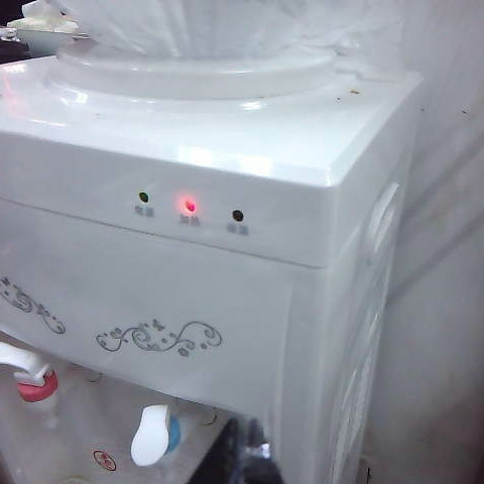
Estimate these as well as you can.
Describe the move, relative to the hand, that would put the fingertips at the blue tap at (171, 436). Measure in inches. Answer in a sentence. Reaching the blue tap at (171, 436) means the fingers travel 2.4 inches to the left, 6.7 inches down and 4.6 inches forward.
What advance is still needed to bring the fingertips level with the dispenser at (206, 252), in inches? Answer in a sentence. For the fingertips to be even with the dispenser at (206, 252), the arm must advance 4.6 inches.
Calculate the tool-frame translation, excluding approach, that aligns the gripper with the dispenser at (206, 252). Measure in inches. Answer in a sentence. To line the gripper up with the dispenser at (206, 252) in its own frame, it should move 1.1 inches to the left and 1.4 inches down.
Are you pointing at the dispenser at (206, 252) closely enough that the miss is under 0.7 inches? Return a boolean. False
